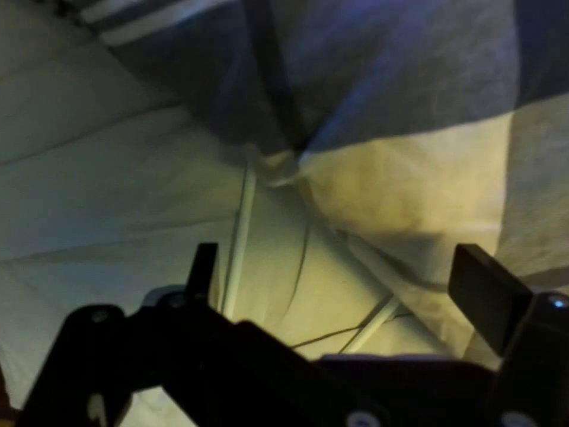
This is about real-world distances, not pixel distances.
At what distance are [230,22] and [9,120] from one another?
0.185 metres

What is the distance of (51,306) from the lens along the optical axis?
30.0 centimetres

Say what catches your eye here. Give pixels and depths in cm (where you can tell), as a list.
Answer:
- white hanger (239,237)
- covers (419,184): 17.1 cm

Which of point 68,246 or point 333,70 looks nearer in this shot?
point 333,70

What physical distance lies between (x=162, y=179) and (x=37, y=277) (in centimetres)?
11.6

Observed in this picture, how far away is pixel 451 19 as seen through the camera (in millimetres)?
141

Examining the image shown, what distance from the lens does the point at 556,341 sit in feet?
0.315

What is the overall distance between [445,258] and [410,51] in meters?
0.095

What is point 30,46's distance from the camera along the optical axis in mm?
243

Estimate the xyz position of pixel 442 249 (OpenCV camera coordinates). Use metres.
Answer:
(0.067, 0.016, 0.193)

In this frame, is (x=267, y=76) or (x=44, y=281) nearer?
(x=267, y=76)

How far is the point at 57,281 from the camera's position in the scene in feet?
0.957

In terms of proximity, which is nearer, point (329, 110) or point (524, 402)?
point (524, 402)

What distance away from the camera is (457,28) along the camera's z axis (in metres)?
0.142

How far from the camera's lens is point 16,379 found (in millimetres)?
329

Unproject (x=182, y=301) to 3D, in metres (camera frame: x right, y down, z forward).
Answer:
(-0.027, 0.023, 0.113)

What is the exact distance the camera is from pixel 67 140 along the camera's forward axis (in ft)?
0.858

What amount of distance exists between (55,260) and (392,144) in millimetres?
238
